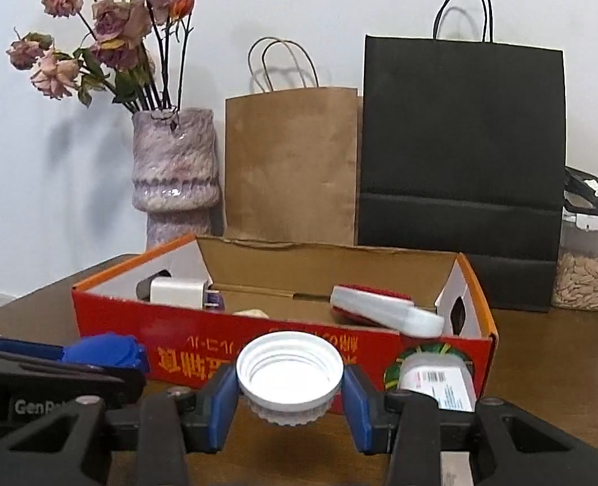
Operator: dist the surface at (348, 379) to the surface at (355, 29), in cm?
Robot: approx 56.8 centimeters
Operator: Please determine how far apart the surface at (364, 410) and the surface at (31, 208) are. (in cm)
Robot: Roughly 95.7 centimeters in a straight line.
Operator: How far from the camera would you say the surface at (348, 379) is, in cm?
Robot: 12.6 centimeters, roughly.
Operator: What's the distance from my viewpoint to the surface at (364, 410), in cm?
Robot: About 10.2 centimeters from the camera.
